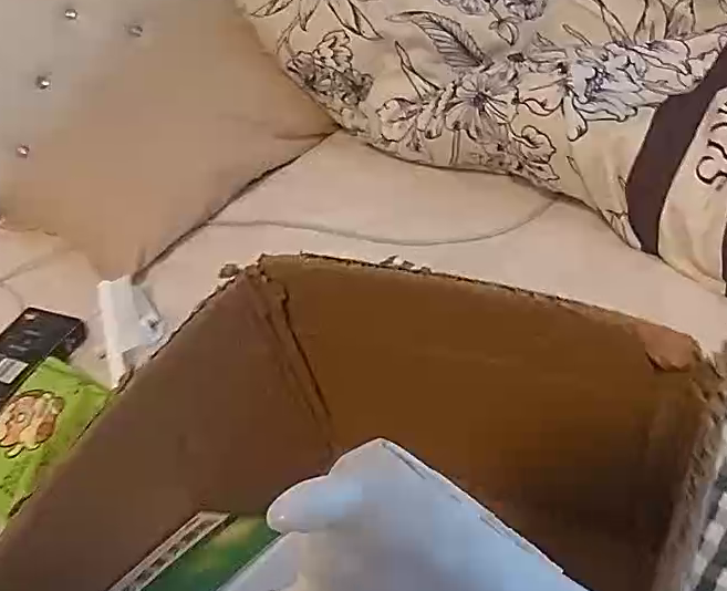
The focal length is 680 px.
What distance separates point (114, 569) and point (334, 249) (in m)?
0.393

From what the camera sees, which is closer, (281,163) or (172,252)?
(172,252)

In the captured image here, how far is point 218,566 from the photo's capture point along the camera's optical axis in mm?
255

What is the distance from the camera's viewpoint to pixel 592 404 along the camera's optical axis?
264mm

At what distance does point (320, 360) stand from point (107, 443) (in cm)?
12.4

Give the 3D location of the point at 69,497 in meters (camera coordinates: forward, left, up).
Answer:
(0.254, 0.122, -0.077)

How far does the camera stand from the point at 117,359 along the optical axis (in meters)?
0.537

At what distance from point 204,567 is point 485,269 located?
0.359 m

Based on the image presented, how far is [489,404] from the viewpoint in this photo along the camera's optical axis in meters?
0.303

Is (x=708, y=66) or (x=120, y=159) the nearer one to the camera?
(x=708, y=66)

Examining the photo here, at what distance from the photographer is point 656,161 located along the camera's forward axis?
48.3 centimetres

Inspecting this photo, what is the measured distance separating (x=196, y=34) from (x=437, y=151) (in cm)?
39.6

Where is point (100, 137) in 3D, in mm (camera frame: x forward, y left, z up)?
(812, 327, 215)

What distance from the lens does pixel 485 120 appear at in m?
0.590

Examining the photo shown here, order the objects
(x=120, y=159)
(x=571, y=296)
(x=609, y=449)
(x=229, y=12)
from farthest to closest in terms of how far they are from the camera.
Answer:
(x=229, y=12) > (x=120, y=159) > (x=571, y=296) > (x=609, y=449)

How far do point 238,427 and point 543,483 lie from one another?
15.3cm

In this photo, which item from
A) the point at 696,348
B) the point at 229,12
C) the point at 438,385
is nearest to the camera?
the point at 696,348

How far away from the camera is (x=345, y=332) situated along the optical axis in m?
0.330

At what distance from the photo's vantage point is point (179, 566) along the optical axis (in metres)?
0.258

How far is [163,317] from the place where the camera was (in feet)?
1.981

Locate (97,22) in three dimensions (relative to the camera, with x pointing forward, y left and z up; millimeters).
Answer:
(1029, 432, 484)

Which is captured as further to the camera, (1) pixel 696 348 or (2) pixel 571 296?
(2) pixel 571 296

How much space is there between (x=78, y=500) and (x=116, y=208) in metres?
0.525
